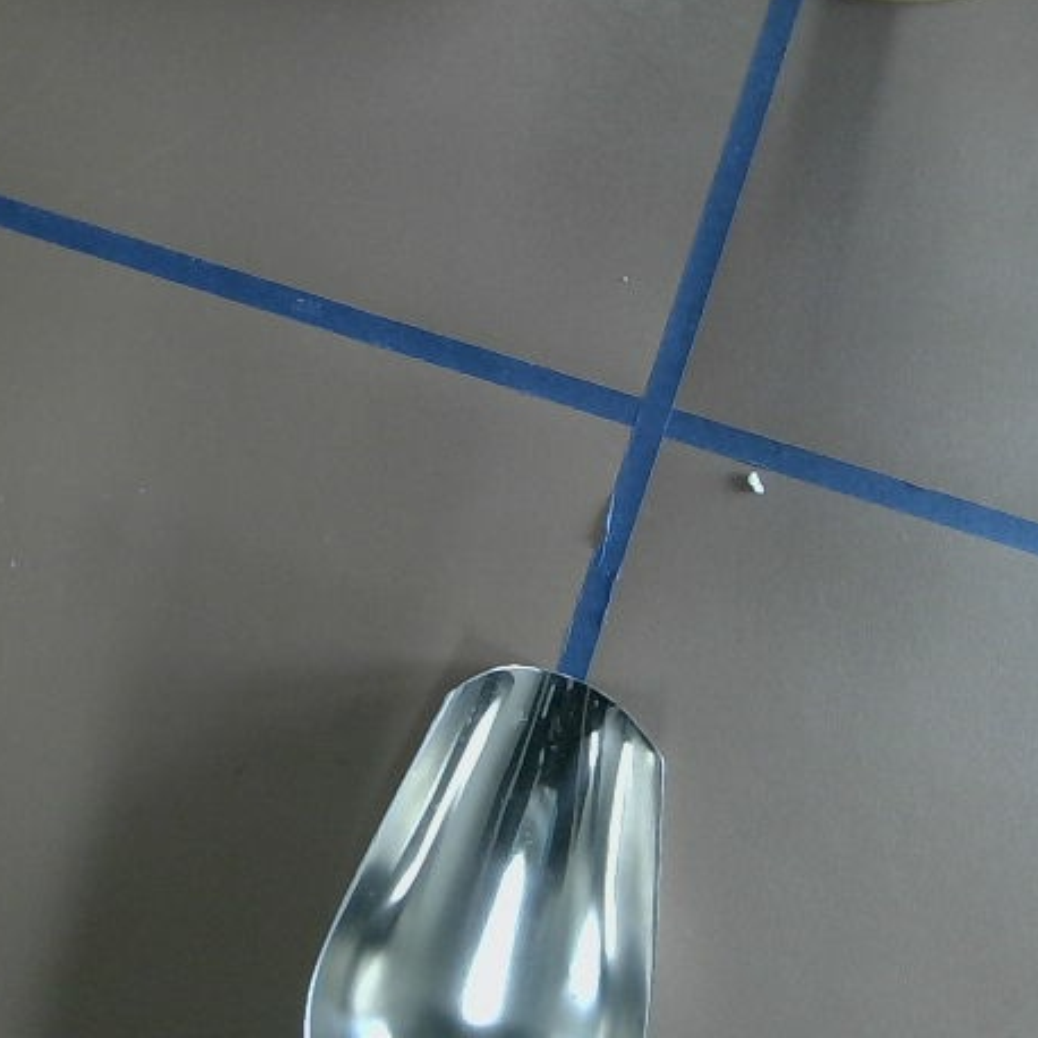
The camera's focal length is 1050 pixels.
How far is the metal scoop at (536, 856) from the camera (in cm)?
32.6
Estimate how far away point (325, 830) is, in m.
0.339
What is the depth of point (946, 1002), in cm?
33.5
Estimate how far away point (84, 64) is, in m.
0.352
